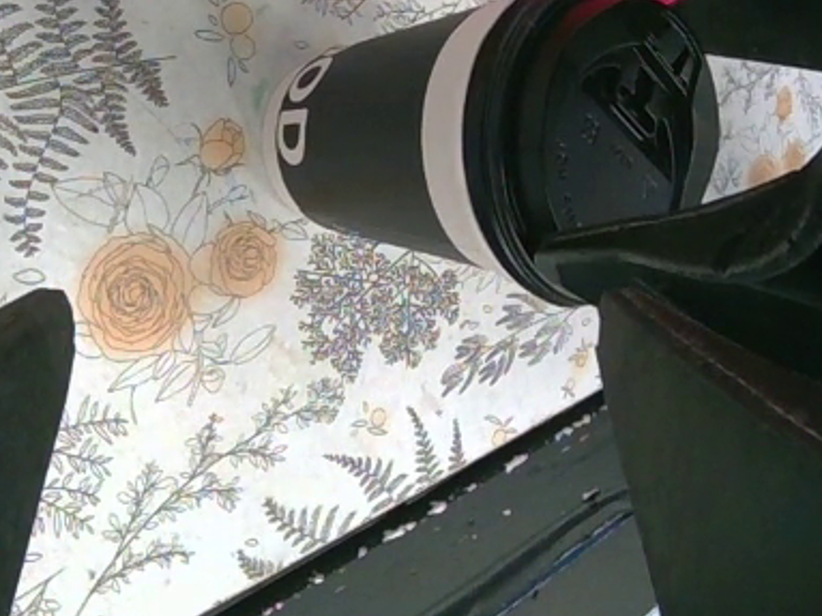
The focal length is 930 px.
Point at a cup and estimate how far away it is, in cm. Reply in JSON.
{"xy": [503, 127], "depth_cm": 22.7}
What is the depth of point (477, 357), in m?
0.40
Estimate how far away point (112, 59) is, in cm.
29.0
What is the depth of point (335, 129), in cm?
28.0
